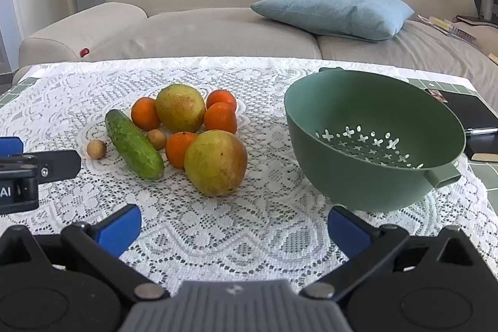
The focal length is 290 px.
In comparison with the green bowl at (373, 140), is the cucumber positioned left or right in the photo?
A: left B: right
A: left
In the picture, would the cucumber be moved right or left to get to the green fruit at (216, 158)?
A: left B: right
B: right
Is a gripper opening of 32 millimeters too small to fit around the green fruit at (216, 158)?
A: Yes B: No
A: Yes
